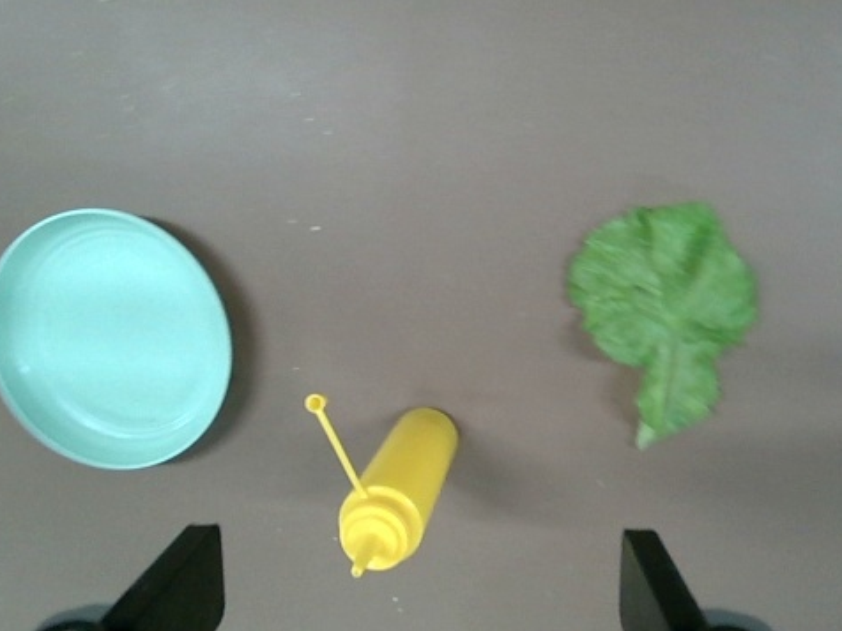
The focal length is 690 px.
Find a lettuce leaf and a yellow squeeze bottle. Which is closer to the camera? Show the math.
Lettuce leaf: at (658, 283), depth ≈ 46.1 cm
Yellow squeeze bottle: at (384, 515), depth ≈ 36.2 cm
Compare the depths: 36.2 < 46.1
Closer: yellow squeeze bottle
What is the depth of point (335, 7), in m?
0.468
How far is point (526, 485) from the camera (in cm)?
50.6
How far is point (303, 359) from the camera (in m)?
0.514
